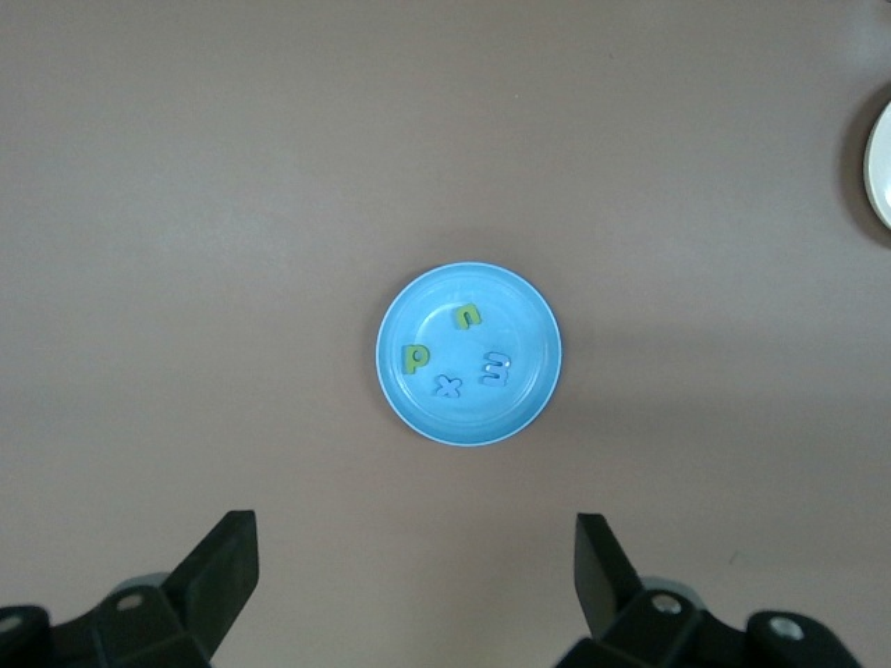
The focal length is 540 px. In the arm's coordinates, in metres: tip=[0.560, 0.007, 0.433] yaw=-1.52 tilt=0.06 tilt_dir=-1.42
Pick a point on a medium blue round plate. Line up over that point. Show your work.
Medium blue round plate: pixel (536, 397)
Going straight down, the gripper lands at: (416, 365)
Gap right in the picture ≈ 0.131 m
Gap up in the picture ≈ -0.038 m
Picture right, in the arm's axes = (cos(yaw), sin(yaw)) = (cos(-1.52), sin(-1.52)) = (0.051, -0.999)
Picture up, in the arm's axes = (-sin(yaw), cos(yaw)) = (0.999, 0.051)
Move = gap right × picture right + gap up × picture up = 0.131 × (0.051, -0.999) + (-0.038) × (0.999, 0.051) = (-0.031, -0.133) m
Goal = tip + move = (0.560, 0.007) + (-0.031, -0.133) = (0.529, -0.126) m
Length of the move = √((-0.031)² + (-0.133)²) = 0.137 m
Already lined up (within 0.02 m)? 0.137 ≥ 0.02, so no
